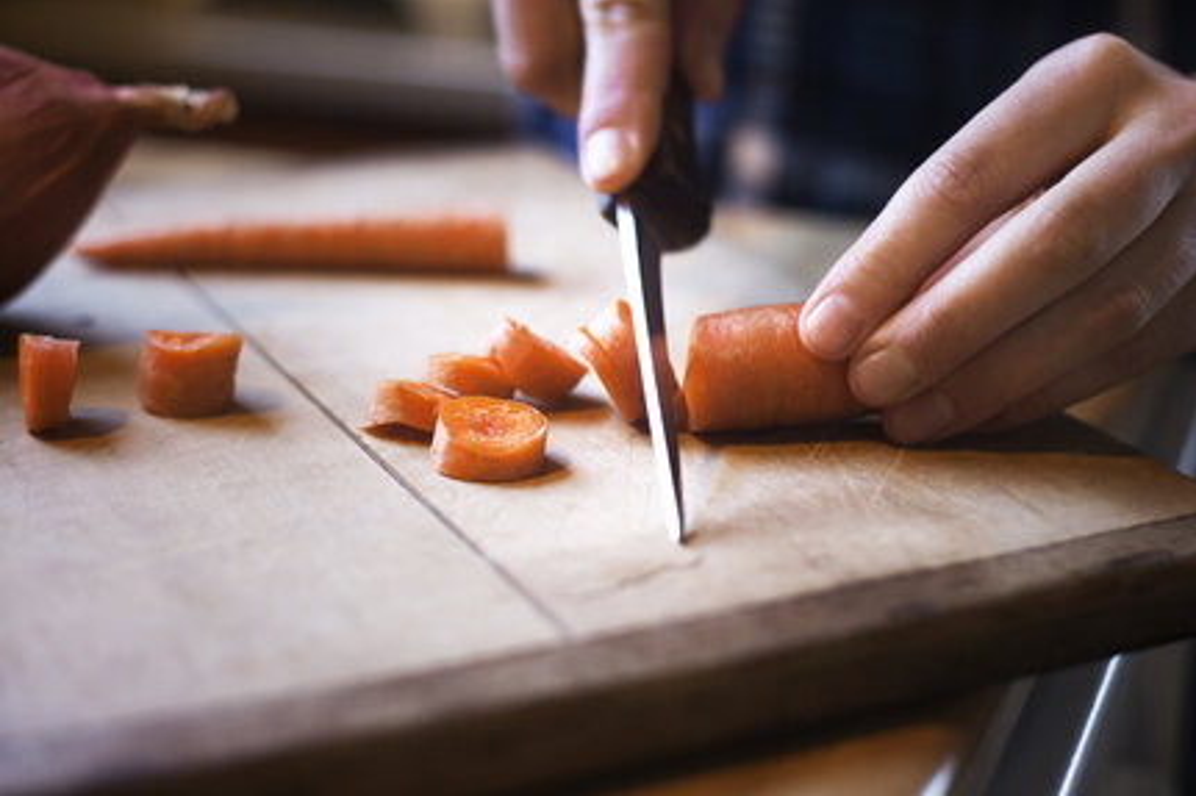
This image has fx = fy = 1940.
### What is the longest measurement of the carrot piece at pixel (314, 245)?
Approximately 14.0 centimetres.

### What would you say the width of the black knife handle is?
Around 3.1 centimetres, I'd say.

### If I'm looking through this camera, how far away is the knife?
It's 52.8 centimetres away.

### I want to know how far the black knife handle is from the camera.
About 56.8 centimetres.

